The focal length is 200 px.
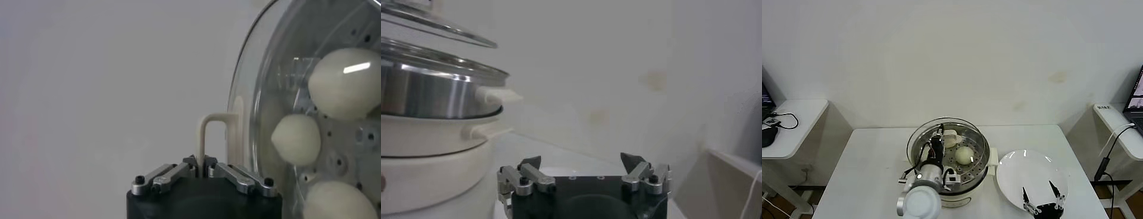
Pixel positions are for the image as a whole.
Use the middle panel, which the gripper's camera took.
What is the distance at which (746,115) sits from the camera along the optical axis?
0.649 metres

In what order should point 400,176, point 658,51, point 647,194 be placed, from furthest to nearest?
point 658,51 → point 400,176 → point 647,194

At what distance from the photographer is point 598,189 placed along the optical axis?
14.7 centimetres

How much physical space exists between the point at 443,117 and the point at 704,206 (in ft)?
2.787

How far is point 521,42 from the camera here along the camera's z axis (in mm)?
682

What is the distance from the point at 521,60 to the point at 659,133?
0.542 meters

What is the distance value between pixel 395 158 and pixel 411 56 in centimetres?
13.0

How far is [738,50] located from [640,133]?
1.334ft

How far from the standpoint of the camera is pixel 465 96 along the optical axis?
27.6 cm

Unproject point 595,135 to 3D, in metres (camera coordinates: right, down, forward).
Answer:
(0.079, 0.076, 0.689)

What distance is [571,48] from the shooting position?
0.662 m

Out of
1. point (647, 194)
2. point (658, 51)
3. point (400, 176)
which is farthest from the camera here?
point (658, 51)

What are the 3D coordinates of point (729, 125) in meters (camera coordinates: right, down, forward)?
(0.529, 0.041, 0.655)

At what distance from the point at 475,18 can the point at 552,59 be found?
0.308 meters

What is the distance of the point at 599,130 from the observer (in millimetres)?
687

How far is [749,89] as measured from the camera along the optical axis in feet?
2.098

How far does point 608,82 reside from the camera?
0.665 meters

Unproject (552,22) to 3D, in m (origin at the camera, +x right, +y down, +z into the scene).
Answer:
(-0.069, -0.306, 0.664)

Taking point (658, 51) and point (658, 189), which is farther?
point (658, 51)

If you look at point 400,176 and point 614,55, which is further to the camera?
point 614,55

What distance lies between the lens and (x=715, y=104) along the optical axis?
0.650 m

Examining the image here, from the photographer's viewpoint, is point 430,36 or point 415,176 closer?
point 415,176

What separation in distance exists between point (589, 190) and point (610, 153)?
56.9cm
